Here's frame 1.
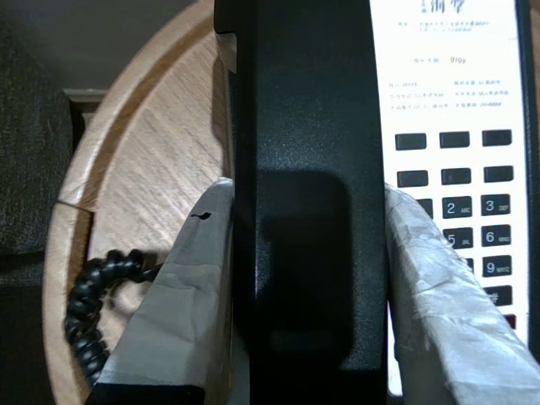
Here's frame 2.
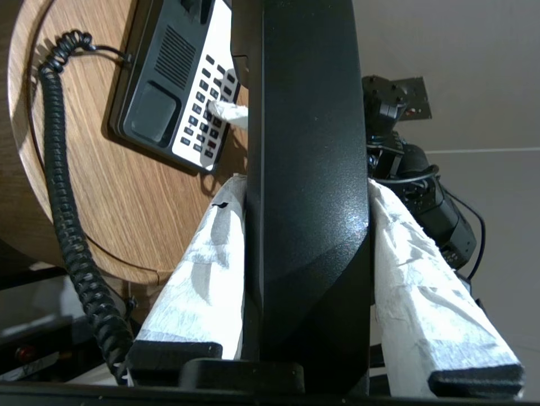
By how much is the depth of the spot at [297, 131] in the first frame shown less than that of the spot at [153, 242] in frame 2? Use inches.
13.3 inches

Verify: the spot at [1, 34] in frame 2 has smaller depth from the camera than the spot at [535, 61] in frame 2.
yes

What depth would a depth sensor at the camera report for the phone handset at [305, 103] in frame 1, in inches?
approximately 4.0 inches

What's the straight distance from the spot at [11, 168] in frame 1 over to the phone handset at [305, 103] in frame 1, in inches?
approximately 18.5 inches

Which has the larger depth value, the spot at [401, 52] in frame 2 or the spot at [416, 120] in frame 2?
the spot at [416, 120] in frame 2

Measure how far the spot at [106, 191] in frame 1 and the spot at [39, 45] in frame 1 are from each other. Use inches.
approximately 15.5 inches

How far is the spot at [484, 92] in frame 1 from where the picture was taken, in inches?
approximately 8.7 inches

